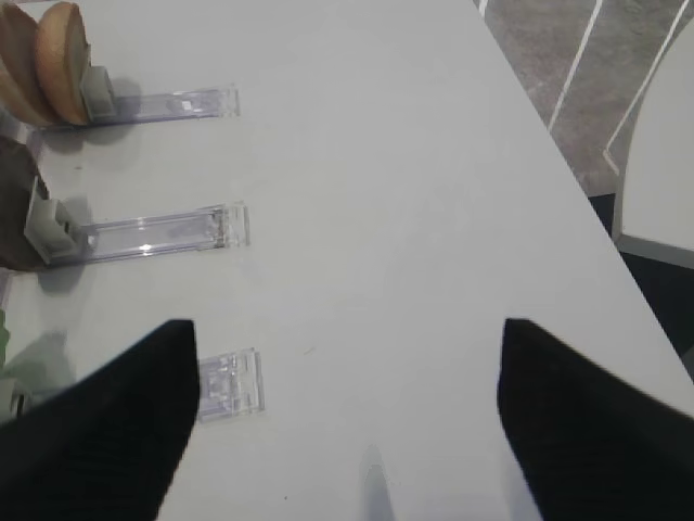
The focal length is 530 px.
Query: Camera-to-pixel column 241, row 113 range?
Result: Looks like 48.7 cm.
Query: From the camera's point of view, how much farther is pixel column 575, row 127 than pixel column 2, row 51?
Result: Estimated 111.5 cm.
Query: How far away does the white chair at column 662, row 163 sit from the point where this was shot?
Result: That's 52.8 cm.
Query: how much behind pixel column 355, row 458 is pixel column 557, row 40
Result: It's 144.1 cm deeper.
Query: I need to know which of pixel column 420, row 472 and pixel column 642, row 444 is farther from the camera.
Result: Pixel column 420, row 472 is further.
Query: what is distance between pixel column 241, row 113 and the white chair at column 662, row 163
Result: Around 41.2 cm, point to point.
